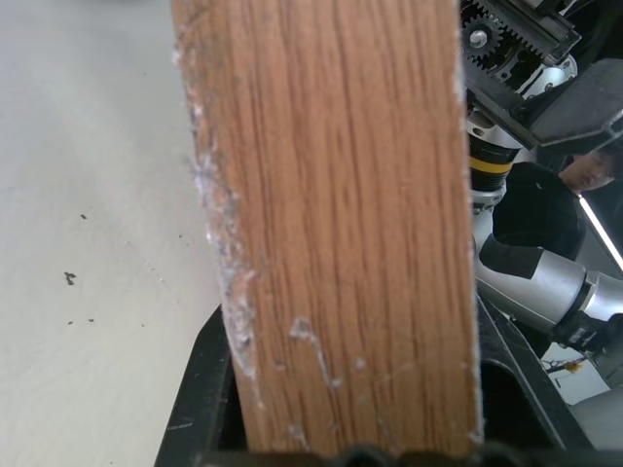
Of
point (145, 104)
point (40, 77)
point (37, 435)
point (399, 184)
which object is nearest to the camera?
point (399, 184)

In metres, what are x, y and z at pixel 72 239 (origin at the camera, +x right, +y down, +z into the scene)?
(-0.115, 0.002, 0.183)

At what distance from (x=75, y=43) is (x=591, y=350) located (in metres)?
0.417

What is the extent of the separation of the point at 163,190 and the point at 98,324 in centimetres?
9.8

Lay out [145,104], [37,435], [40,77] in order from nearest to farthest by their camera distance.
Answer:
[37,435], [40,77], [145,104]

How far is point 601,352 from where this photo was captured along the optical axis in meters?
0.293

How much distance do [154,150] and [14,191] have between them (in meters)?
0.096

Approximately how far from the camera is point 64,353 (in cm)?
16.0

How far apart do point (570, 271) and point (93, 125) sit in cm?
35.7

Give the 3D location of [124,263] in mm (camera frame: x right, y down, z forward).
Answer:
(-99, 15, 202)

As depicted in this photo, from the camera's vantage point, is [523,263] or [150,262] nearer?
[150,262]

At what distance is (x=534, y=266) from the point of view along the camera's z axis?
0.313 metres

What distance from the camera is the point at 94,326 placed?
0.175 m

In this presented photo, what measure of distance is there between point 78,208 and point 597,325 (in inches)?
14.27

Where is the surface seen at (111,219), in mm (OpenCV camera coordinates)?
(-108, -8, 206)

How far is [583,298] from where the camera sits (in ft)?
0.974

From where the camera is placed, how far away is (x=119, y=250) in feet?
0.665

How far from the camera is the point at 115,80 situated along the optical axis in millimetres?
235

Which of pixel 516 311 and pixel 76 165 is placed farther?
pixel 516 311

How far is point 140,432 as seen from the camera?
0.570 ft

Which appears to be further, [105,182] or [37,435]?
[105,182]

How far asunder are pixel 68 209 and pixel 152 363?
8.7 cm

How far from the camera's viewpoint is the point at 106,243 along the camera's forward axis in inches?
7.78
